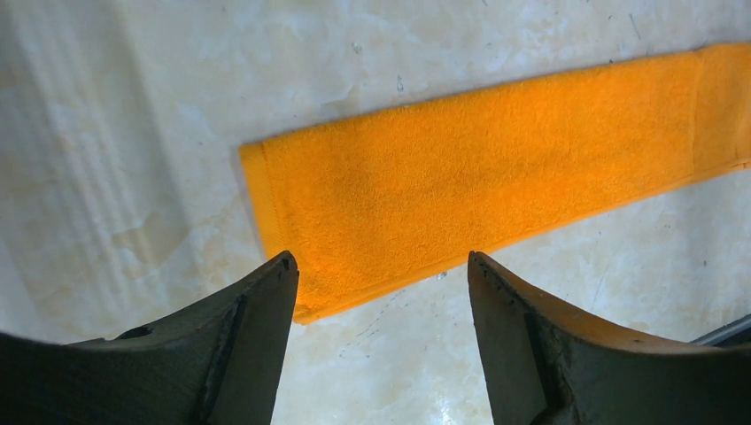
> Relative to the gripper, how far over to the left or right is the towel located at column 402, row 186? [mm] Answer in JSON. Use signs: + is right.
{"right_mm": 14}
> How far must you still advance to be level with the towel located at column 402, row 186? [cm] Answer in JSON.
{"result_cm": 10.8}
